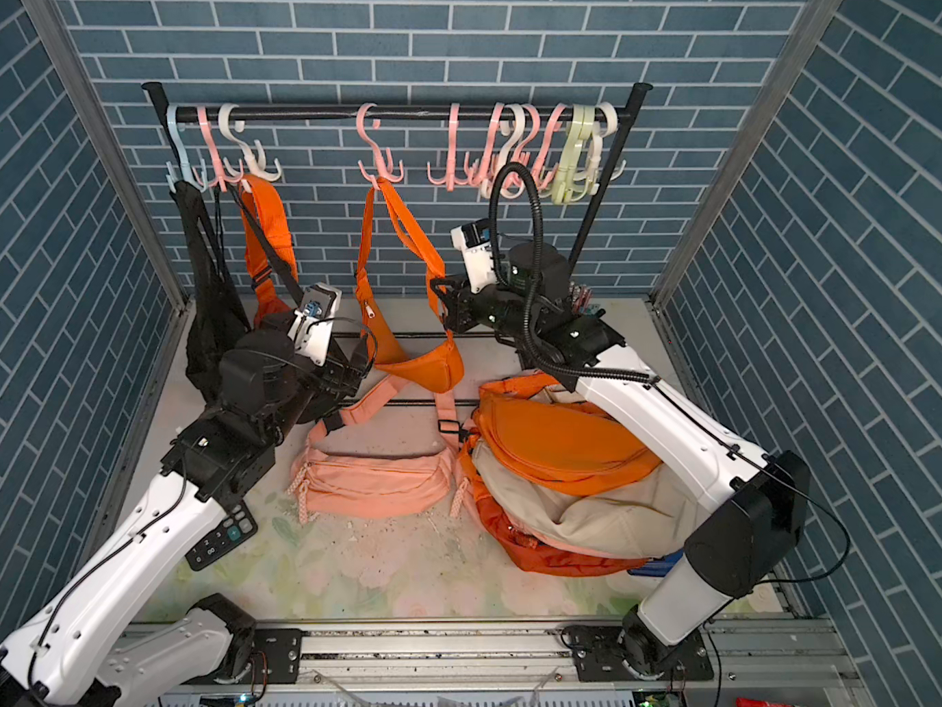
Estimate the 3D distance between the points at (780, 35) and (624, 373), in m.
0.728
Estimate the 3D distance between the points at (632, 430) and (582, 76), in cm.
65.2
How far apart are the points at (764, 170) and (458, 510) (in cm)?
84.1
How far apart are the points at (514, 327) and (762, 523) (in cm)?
31.7
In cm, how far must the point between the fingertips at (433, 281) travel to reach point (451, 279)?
5.9
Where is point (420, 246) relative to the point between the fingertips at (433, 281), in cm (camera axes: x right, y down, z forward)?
-2.1, -4.8, -3.3
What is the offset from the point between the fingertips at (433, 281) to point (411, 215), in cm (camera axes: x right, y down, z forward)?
-3.5, -9.2, -3.5
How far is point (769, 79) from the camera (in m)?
0.870
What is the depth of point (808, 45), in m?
0.813
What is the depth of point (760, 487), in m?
0.495
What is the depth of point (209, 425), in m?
0.512
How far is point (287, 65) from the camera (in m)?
0.854
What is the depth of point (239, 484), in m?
0.478
